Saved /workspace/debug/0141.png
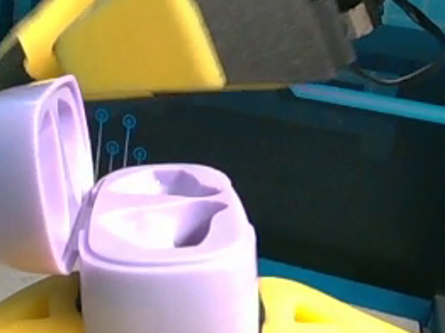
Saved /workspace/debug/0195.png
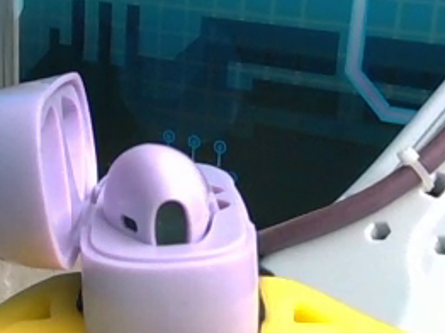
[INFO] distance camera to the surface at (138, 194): 7.2 cm.
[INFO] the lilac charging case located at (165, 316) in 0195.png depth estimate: 6.9 cm.
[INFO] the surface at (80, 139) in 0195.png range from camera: 9.0 cm.
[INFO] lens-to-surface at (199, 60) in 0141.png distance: 15.4 cm.
